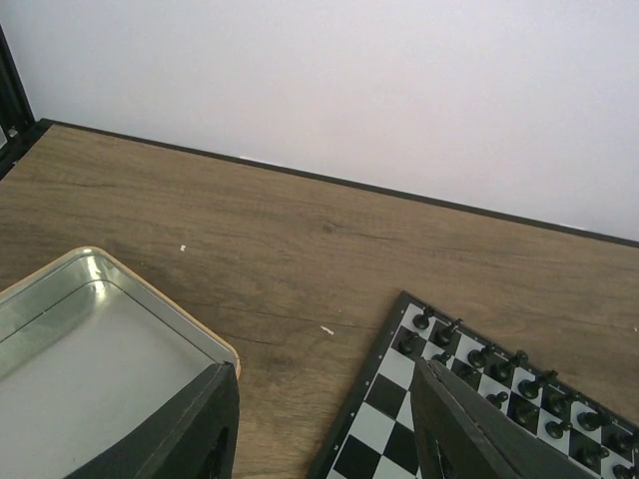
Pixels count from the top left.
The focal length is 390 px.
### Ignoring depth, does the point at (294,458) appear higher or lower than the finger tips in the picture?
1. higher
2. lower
2.

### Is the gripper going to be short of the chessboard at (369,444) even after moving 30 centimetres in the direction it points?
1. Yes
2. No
2.

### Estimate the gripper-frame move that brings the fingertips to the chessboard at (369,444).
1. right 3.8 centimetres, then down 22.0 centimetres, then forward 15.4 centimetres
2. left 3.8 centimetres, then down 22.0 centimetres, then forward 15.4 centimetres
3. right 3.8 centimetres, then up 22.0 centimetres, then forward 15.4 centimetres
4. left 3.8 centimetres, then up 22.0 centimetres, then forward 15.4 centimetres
1.

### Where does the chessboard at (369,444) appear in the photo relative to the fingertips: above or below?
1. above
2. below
2.

